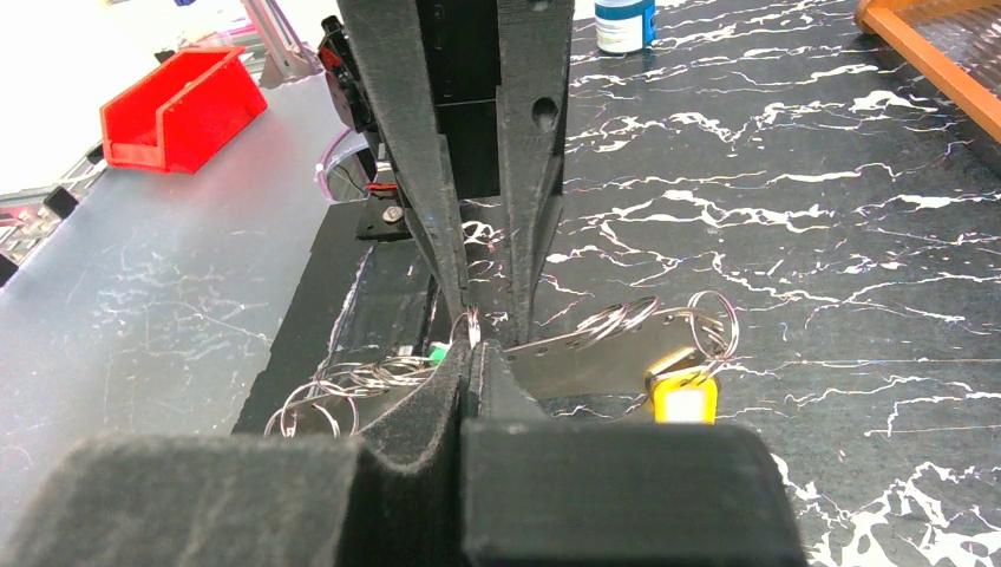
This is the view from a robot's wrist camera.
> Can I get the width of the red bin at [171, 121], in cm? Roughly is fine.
20cm
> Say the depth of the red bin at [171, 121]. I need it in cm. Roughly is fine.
56cm
